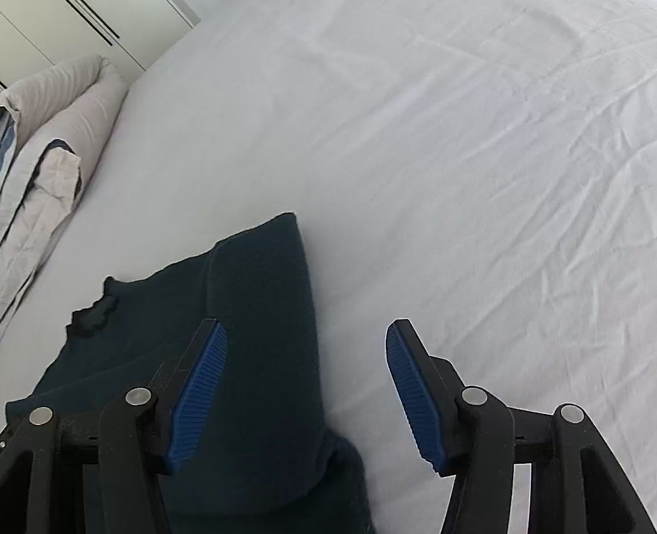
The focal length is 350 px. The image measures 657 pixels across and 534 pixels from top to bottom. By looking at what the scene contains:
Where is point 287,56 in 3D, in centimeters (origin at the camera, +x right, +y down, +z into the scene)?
(-5.0, -27.8, 40.7)

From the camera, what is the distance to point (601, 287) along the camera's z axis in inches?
5.14

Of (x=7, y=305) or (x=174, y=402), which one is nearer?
(x=174, y=402)

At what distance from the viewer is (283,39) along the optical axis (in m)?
0.449

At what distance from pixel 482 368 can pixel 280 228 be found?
149mm

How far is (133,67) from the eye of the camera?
1729 millimetres

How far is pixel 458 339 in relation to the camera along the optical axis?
0.529ft

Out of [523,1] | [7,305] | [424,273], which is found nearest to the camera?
[424,273]

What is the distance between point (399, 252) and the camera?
0.200m

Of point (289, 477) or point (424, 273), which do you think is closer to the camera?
point (289, 477)

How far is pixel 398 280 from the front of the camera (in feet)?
0.633

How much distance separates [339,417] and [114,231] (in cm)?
42.4

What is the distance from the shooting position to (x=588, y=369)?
12.0cm

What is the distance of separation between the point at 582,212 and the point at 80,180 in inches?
31.25

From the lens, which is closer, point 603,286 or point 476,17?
point 603,286

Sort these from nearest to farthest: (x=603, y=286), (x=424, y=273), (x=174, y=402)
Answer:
1. (x=174, y=402)
2. (x=603, y=286)
3. (x=424, y=273)

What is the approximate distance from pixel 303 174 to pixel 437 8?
0.788 feet

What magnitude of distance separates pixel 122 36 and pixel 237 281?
228.1cm

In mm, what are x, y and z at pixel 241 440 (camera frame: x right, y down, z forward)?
(-46, 96, 174)

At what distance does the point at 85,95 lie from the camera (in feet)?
2.488

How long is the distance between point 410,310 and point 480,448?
12.1 centimetres

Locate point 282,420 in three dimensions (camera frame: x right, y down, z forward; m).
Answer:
(-0.023, 0.080, 0.171)

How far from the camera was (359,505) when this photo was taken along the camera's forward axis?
0.139m
